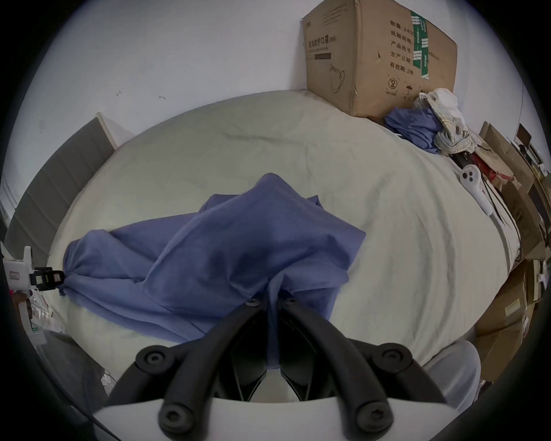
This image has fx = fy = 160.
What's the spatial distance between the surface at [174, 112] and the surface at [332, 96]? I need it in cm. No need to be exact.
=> 97cm
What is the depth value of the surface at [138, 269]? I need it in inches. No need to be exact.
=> 7in
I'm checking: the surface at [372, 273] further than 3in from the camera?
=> yes
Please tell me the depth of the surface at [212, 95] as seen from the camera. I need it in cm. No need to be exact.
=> 77cm
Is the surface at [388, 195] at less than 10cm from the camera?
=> no
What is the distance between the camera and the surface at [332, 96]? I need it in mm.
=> 510mm
